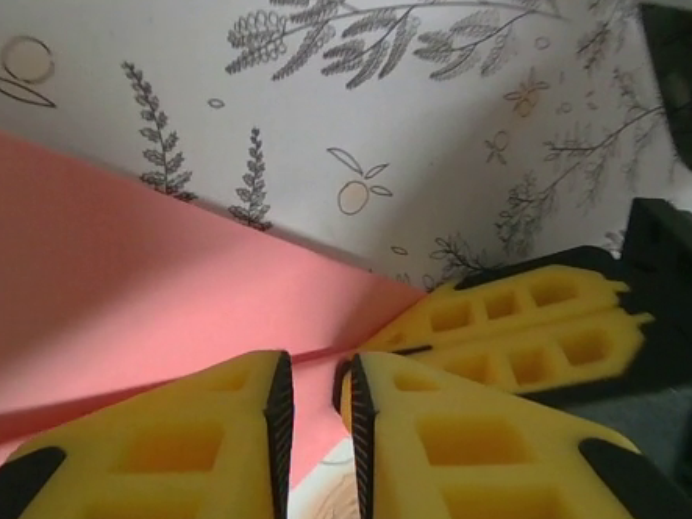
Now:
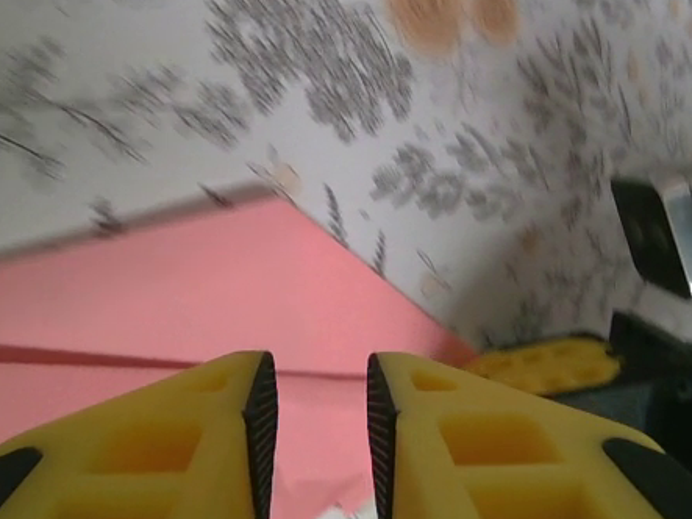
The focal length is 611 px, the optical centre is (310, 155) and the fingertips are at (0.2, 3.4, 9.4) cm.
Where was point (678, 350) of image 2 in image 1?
out of view
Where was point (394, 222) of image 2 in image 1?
[277, 106]
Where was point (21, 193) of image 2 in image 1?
out of view
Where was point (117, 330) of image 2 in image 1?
out of view
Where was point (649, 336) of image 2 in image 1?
[686, 252]
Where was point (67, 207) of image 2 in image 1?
out of view
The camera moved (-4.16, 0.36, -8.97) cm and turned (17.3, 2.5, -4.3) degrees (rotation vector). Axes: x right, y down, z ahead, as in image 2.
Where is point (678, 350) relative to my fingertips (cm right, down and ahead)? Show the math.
In image 1: out of view, so can't triangulate
Depth: about 20.3 cm
Right of the camera: about 12.4 cm
Down from the camera: about 6.6 cm
Offset = (right, down, depth) - fingertips = (12.4, 6.6, 20.3) - (0.2, 3.4, 9.4) = (12.2, 3.2, 10.9) cm
Between the fingers? no
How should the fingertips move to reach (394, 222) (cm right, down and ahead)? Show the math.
In image 1: (277, 106)
Lens distortion: small
Corrected for the turn = (277, 106) rotated by (-17.3, -2.5, 4.3) degrees = (246, 289)
Disparity in x = 246 - 394 = -148 px
Pixels from centre = 246 - 310 = -64 px
Depth = (focal length * move right - pixels from centre * move ahead) / disparity = (611 * (-4.16) - (-64) * (-8.97)) / (-148) = (-2541.76 - 574.08) / (-148) = -3115.84 / (-148) = 21.1 cm
Right of the camera = (x - centre x) * depth / focal length = (394 - 310) * 21.1 / 611 = 2.9 cm
Down from the camera = (y - centre y) * depth / focal length = (222 - 155) * 21.1 / 611 = 2.3 cm
Offset = (right, down, depth) - fingertips = (2.9, 2.3, 21.1) - (0.2, 3.4, 9.4) = (2.7, -1.1, 11.7) cm
Between the fingers? no
